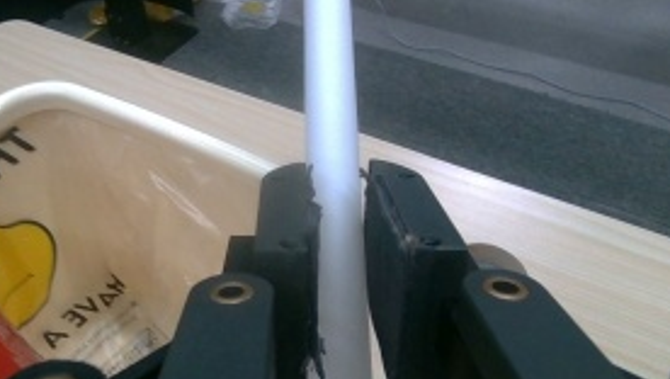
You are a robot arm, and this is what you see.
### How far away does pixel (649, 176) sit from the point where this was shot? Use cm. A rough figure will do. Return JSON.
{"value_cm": 130}

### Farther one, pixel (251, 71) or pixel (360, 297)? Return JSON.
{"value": "pixel (251, 71)"}

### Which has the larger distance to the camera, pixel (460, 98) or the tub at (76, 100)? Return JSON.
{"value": "pixel (460, 98)"}

